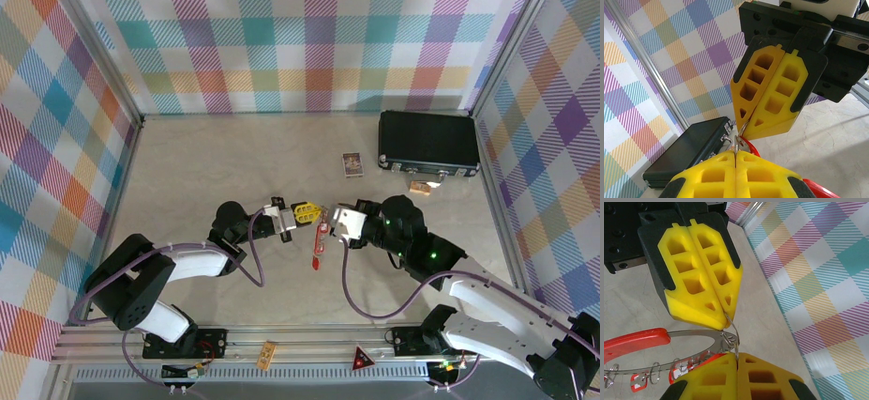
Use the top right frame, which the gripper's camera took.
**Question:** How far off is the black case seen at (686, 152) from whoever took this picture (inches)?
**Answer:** 19.9 inches

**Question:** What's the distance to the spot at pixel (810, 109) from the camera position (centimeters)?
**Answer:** 55.3 centimeters

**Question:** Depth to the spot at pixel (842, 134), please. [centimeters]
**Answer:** 39.1 centimeters

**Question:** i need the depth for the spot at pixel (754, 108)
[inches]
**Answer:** 4.1 inches

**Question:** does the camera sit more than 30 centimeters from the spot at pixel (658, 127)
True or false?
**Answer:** true

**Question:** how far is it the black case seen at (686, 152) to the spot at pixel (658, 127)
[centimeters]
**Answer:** 29.1 centimeters

